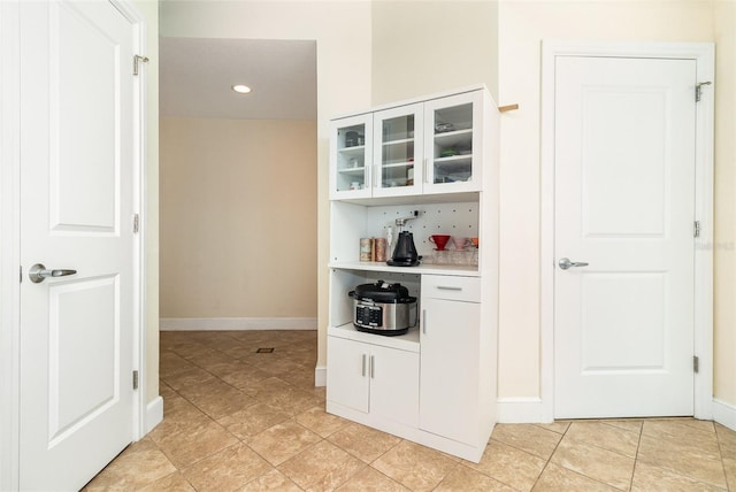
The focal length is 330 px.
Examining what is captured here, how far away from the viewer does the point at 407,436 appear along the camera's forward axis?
1.77 meters

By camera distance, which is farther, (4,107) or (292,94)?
(292,94)

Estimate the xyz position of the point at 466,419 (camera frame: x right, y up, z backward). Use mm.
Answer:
(481, -847, -1611)

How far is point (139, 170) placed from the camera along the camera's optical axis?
1.74m

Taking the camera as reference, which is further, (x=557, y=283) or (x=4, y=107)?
(x=557, y=283)

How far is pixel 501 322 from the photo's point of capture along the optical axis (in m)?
1.97

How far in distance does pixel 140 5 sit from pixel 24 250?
1430 mm

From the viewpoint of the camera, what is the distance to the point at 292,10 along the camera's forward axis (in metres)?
2.41

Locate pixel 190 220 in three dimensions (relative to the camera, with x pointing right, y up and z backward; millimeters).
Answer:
(-2137, 311, -3961)

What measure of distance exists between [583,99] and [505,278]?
3.87 ft

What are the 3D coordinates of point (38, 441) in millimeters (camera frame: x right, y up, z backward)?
(-1222, -727, -1222)

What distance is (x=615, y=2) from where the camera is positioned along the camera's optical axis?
6.47ft

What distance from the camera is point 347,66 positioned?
2.43 m

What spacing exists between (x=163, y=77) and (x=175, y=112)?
810mm

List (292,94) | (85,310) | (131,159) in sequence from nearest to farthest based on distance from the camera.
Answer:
(85,310)
(131,159)
(292,94)

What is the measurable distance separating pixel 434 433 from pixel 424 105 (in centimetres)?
173

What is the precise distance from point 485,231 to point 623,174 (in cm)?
106

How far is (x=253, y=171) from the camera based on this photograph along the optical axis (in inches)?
157

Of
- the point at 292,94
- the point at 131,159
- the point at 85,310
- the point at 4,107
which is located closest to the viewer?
the point at 4,107

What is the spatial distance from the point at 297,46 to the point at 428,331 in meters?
2.27

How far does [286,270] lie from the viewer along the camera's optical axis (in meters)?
4.04

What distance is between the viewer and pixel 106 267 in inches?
60.8

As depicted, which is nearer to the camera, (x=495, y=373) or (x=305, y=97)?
(x=495, y=373)
